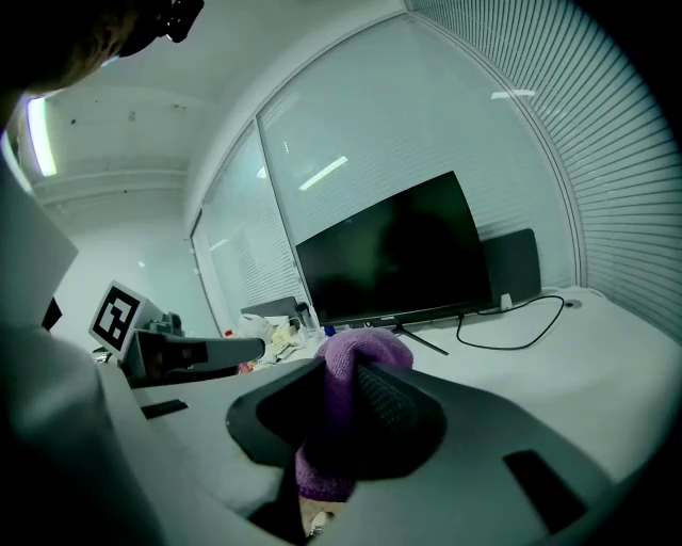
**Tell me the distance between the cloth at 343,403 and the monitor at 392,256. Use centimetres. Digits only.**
42.9

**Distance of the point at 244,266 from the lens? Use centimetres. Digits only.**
119.5

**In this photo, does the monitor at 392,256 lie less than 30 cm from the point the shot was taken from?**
No

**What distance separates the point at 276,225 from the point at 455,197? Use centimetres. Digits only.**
90.2

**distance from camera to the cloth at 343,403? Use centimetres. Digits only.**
9.3

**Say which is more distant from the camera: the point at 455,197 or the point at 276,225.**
point at 276,225

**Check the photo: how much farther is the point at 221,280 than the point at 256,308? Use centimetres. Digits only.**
37.8

